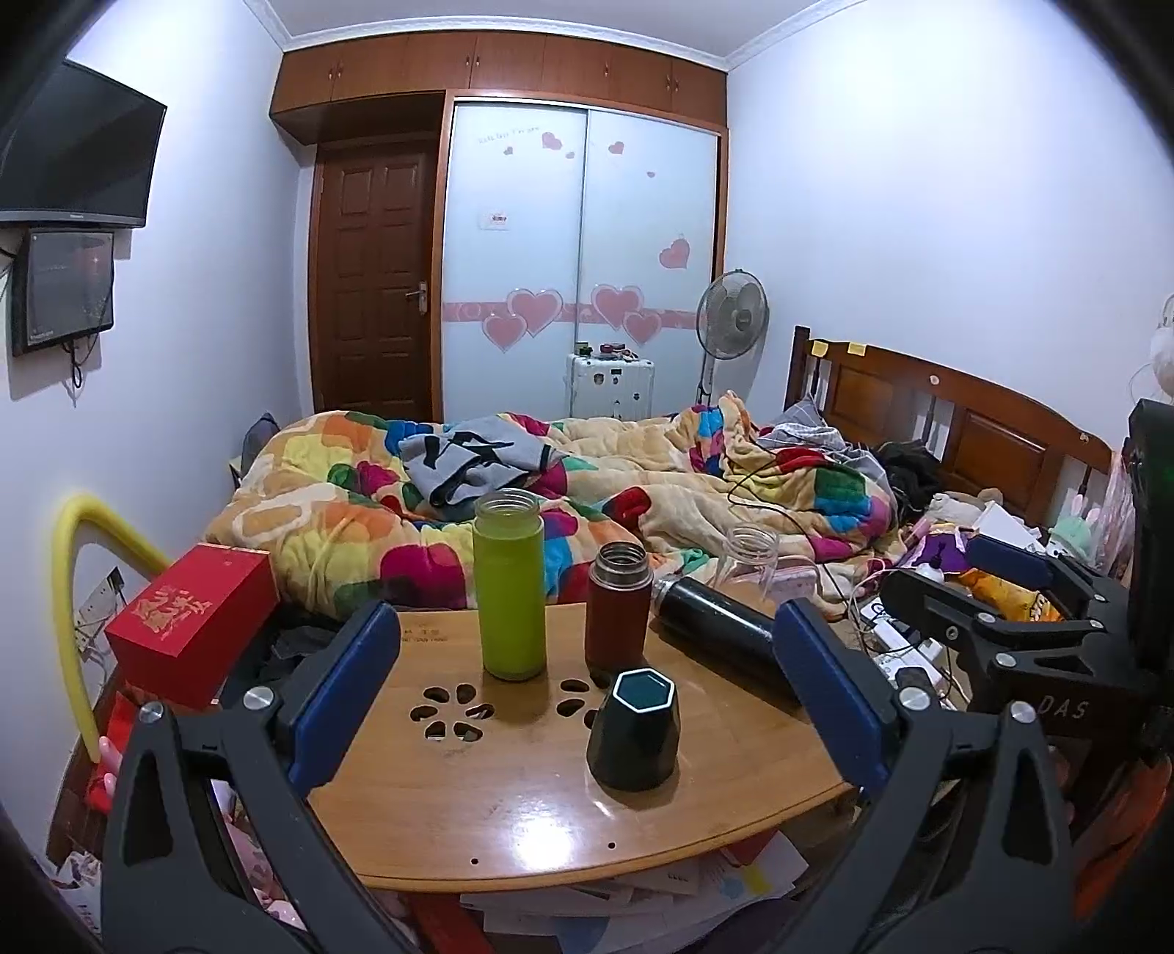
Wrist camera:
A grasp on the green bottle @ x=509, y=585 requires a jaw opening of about 6.1cm.
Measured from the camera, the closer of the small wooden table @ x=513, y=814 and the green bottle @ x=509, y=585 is the small wooden table.
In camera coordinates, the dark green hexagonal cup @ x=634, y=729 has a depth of 27.5cm.
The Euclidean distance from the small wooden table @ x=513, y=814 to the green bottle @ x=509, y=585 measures 19.3cm.
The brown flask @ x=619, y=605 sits 39.1cm from the camera.
